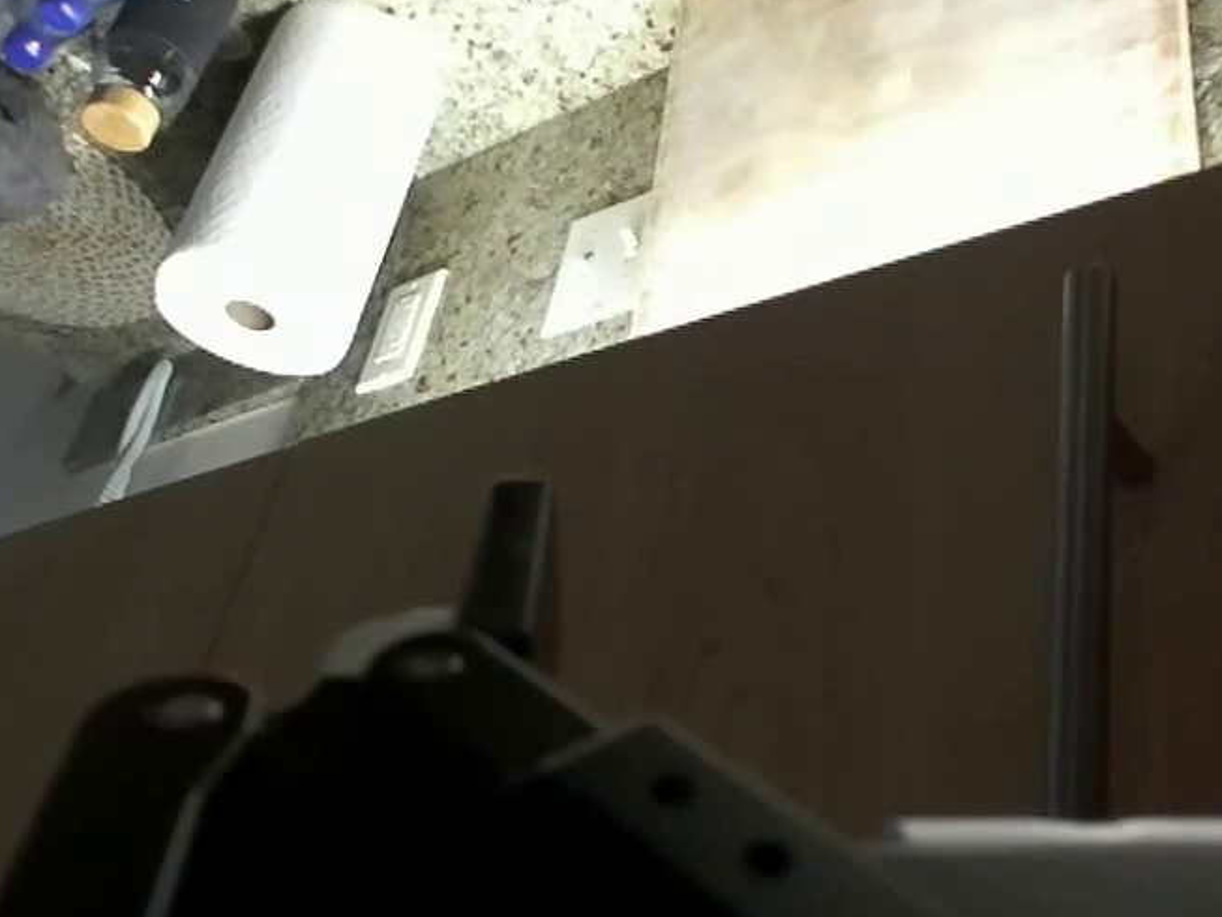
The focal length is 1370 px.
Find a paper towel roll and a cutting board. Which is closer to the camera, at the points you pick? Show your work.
Paper towel roll: at (268, 269), depth ≈ 105.0 cm
Cutting board: at (926, 90), depth ≈ 85.1 cm
Compare the depths: 85.1 < 105.0
Closer: cutting board
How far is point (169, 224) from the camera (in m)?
1.29
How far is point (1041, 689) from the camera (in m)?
0.30
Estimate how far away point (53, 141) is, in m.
1.17
